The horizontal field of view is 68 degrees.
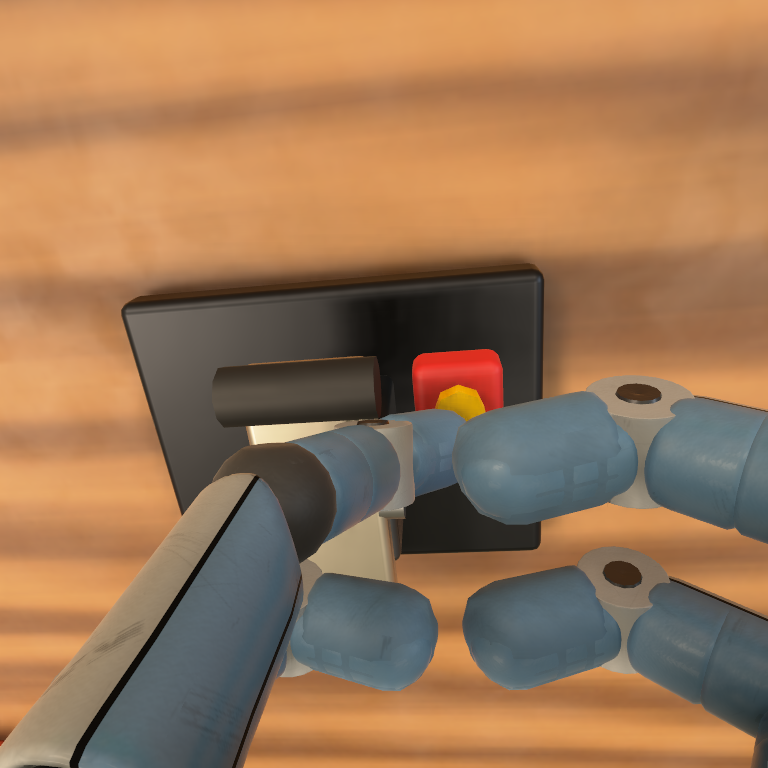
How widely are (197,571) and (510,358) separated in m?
0.14

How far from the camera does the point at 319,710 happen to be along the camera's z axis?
28.6cm

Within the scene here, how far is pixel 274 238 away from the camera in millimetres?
189

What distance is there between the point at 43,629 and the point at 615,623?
281 mm

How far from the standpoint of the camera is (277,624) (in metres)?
0.06

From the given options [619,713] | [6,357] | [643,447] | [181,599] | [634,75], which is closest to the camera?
[181,599]

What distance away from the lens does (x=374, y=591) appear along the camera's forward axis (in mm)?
106

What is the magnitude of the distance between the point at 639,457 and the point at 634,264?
0.391 ft

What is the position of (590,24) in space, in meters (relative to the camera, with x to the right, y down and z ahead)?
(0.058, -0.100, 0.158)

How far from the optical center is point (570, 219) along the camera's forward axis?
180mm

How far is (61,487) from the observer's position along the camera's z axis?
0.783ft

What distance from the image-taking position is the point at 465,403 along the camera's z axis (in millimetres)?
134

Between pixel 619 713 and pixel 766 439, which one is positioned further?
pixel 619 713

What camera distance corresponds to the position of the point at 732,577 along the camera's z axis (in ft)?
0.77

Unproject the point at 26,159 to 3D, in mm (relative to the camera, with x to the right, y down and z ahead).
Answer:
(-116, -73, 184)

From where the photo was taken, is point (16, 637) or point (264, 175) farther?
point (16, 637)

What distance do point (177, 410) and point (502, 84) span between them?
150mm

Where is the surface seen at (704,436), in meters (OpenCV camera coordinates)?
(0.045, 0.007, 0.079)

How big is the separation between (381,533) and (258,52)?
0.15 meters

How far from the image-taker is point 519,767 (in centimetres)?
29.3

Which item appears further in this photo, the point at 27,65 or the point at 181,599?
the point at 27,65

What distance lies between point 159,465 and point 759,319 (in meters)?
0.23

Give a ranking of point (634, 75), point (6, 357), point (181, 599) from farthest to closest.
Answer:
point (6, 357) → point (634, 75) → point (181, 599)
